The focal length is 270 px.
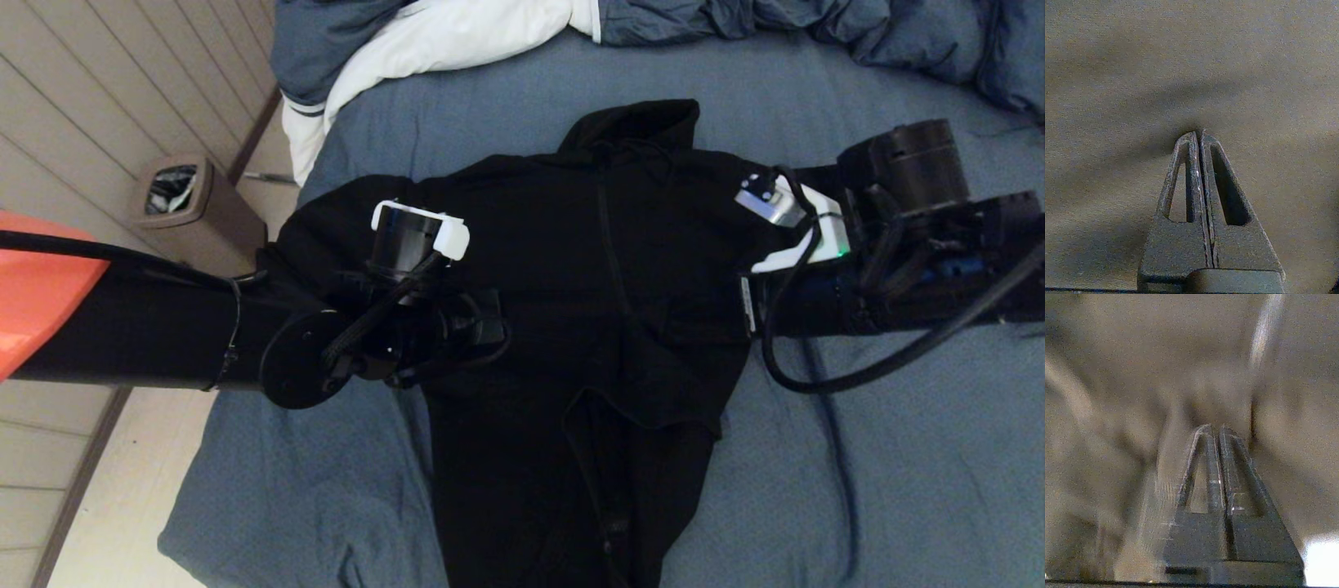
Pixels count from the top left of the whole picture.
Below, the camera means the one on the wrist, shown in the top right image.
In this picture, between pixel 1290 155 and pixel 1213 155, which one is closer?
pixel 1213 155

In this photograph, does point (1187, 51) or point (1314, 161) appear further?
point (1314, 161)

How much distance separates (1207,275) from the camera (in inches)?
2.63

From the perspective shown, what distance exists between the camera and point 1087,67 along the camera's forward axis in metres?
0.110

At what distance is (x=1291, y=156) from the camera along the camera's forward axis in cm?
18.0

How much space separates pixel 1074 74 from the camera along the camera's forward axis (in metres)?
0.108

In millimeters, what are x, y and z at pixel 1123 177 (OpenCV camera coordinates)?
(-33, 15, 124)

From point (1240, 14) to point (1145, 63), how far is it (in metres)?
0.060

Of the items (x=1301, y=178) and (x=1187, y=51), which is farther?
(x=1301, y=178)

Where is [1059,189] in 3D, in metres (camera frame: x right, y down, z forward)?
(-0.058, 0.019, 0.111)

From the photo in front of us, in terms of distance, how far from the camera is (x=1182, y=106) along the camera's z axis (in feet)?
0.443

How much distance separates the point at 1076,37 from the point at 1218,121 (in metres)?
0.081

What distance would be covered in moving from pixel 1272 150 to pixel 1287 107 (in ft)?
0.094

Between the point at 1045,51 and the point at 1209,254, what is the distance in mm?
96

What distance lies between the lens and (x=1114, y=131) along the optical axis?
0.120m

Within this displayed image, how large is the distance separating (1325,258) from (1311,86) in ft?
0.417

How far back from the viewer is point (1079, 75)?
0.109m

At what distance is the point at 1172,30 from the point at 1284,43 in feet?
0.245

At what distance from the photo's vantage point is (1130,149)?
0.125 meters

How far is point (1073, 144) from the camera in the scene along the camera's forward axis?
0.112 meters

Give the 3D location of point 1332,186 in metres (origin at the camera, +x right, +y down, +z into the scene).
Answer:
(0.104, 0.029, 0.205)
